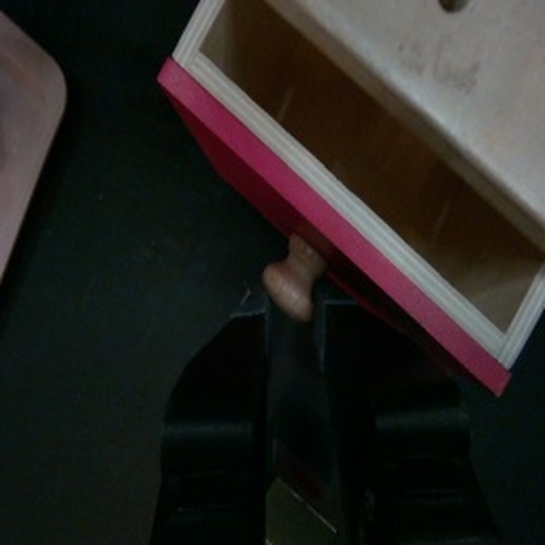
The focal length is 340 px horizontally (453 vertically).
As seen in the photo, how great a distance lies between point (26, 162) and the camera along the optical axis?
171 millimetres

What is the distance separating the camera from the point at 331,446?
0.553ft

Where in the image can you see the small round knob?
(294, 273)

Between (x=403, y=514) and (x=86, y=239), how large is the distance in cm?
17.7

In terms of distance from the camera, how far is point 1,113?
6.85 inches

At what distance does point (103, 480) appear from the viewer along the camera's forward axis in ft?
0.58

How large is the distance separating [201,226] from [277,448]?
0.310ft

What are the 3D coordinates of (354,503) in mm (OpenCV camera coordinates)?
(24, 52, 99)

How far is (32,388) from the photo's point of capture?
17.8 cm

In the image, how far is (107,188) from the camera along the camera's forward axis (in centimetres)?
17.9

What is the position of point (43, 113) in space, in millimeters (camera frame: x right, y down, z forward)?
(-119, -61, 171)

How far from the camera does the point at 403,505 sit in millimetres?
65

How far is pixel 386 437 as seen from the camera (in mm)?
71

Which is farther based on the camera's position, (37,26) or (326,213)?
(37,26)

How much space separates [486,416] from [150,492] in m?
0.18

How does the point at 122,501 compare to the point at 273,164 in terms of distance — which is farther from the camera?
the point at 122,501

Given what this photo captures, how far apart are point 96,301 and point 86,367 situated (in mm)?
27
